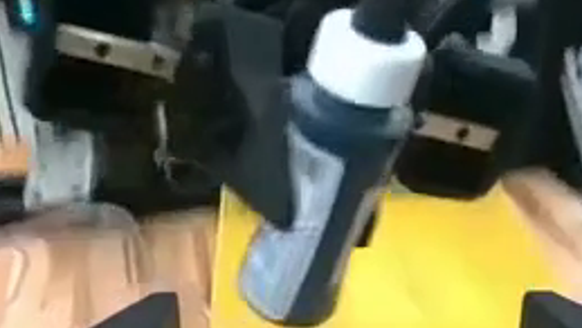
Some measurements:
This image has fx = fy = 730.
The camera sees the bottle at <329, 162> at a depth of 186 mm.
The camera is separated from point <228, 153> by 229 mm.
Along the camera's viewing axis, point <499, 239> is 511 mm out.
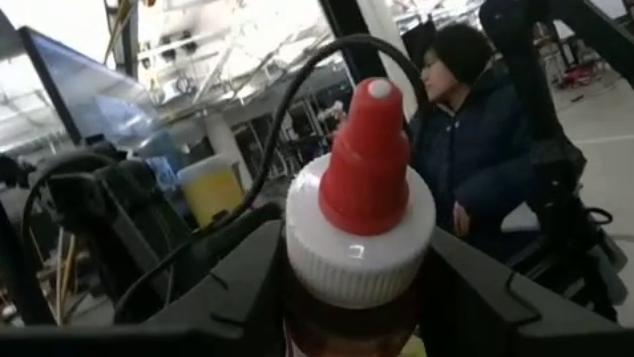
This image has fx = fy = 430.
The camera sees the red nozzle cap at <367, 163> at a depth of 70 mm.
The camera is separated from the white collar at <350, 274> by 76 mm.
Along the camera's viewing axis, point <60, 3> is 2982 mm out.
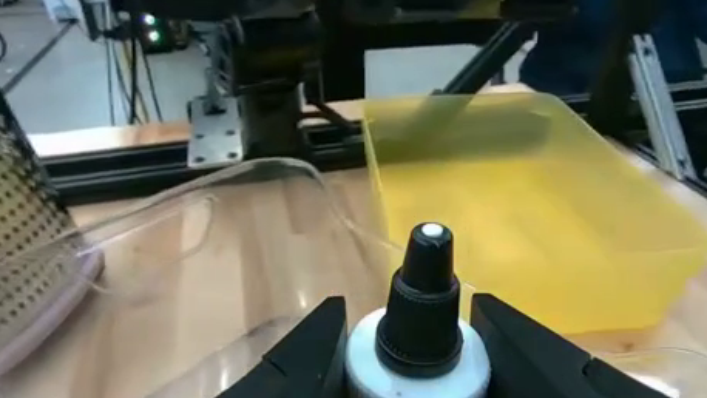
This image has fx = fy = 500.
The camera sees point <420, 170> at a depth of 478 mm.
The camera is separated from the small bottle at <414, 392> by 76 mm.
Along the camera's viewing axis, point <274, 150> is 469 mm out.
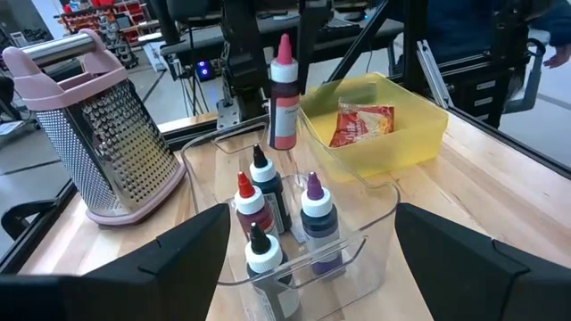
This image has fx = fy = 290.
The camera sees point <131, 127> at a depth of 410 mm.
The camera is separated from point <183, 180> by 505 mm.
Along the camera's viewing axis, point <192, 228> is 81 mm out.
